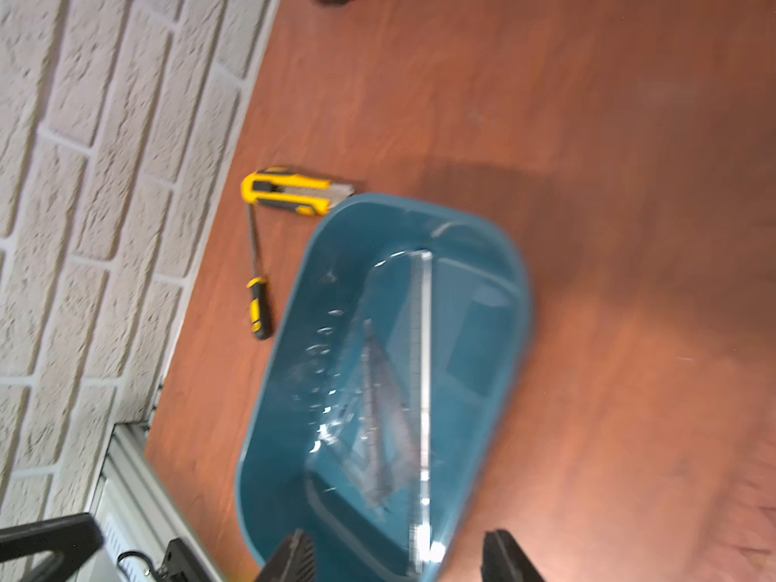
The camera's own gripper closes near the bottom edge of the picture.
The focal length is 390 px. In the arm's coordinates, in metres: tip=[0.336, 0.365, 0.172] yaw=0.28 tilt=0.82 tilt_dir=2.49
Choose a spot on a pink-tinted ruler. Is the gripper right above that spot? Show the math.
Pink-tinted ruler: at (767, 525)
Where the gripper would land: (550, 470)
Error right in the image ≈ 0.095 m
Error up in the image ≈ -0.015 m
Image right, in the arm's axes = (cos(yaw), sin(yaw)) = (cos(0.28), sin(0.28)) = (0.961, 0.276)
Image up, in the arm's axes = (-sin(yaw), cos(yaw)) = (-0.276, 0.961)
Move = error right × image right + error up × image up = 0.095 × (0.961, 0.276) + (-0.015) × (-0.276, 0.961) = (0.095, 0.012) m
Goal = tip + move = (0.336, 0.365) + (0.095, 0.012) = (0.431, 0.377) m
Distance to move = √(0.095² + 0.012²) = 0.096 m
Lined up (within 0.02 m)? 0.096 ≥ 0.02, so no
